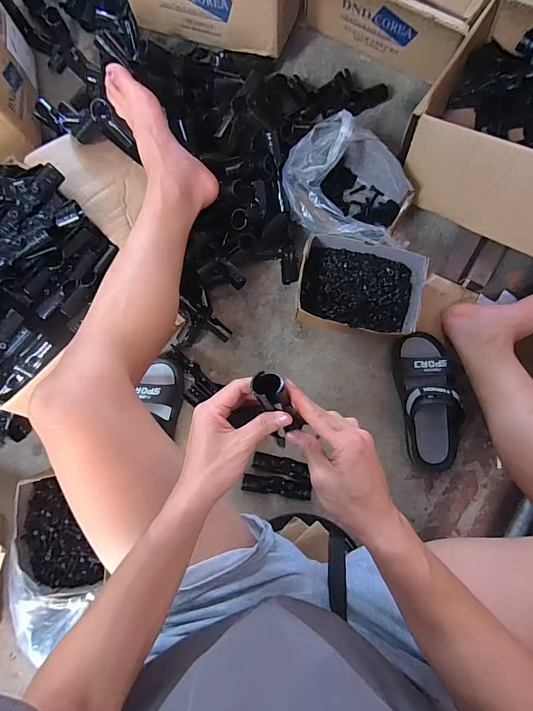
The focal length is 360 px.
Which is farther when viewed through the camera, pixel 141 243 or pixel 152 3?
pixel 152 3

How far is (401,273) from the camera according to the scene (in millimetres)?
670

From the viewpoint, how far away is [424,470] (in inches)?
26.61

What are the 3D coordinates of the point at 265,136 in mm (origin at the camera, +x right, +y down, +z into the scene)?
(-2, -380, 632)

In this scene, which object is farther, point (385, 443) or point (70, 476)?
point (385, 443)

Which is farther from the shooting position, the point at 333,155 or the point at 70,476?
the point at 333,155

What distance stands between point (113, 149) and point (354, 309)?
20.27 inches

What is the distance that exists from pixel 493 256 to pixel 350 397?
373 millimetres

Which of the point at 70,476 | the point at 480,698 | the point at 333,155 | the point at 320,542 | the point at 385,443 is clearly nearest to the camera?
the point at 480,698

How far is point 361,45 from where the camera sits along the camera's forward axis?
0.737m

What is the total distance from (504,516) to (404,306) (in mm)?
424

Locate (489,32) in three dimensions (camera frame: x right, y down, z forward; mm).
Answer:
(425, -616, 688)

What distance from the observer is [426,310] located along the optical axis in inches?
27.90

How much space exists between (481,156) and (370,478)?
570mm

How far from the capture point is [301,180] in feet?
1.976

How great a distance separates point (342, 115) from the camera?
24.62 inches

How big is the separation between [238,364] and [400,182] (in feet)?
1.522

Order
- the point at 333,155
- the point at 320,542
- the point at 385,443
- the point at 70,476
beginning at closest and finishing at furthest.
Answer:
1. the point at 70,476
2. the point at 320,542
3. the point at 333,155
4. the point at 385,443

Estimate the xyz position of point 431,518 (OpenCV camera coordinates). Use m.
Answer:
(0.308, 0.303, 0.675)

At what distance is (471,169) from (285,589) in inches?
27.70

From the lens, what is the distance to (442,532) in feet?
2.198

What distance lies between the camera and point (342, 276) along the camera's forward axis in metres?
0.670

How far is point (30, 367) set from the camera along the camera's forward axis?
585mm
